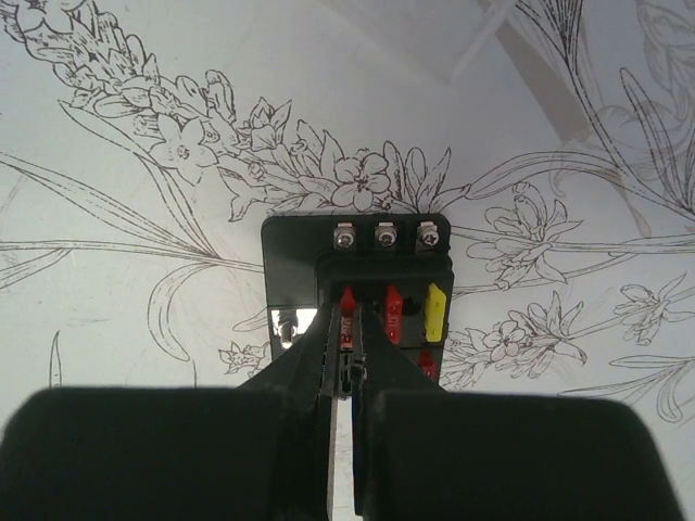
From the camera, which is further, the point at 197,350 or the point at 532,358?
the point at 532,358

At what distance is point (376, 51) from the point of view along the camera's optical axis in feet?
0.444

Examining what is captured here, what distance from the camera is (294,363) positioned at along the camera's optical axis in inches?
3.55

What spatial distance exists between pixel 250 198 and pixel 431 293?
0.073 m

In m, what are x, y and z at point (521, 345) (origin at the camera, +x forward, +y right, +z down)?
(0.197, 0.079, 0.038)

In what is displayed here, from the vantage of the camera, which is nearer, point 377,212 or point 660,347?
point 377,212

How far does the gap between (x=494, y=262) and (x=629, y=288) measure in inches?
2.66

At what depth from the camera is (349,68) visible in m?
0.137

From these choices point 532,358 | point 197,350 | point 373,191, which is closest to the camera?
point 373,191

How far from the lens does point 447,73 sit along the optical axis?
0.140m

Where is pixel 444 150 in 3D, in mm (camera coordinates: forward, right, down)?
(152, 33, -40)

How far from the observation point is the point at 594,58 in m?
0.143

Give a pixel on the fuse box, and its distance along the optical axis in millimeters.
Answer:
(288, 244), 158 millimeters

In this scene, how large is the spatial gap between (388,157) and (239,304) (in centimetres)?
8.2

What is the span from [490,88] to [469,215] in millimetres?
46

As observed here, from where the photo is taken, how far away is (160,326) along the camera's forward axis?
17.2 centimetres

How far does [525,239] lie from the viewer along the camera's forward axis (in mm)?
172

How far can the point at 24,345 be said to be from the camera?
0.556 ft
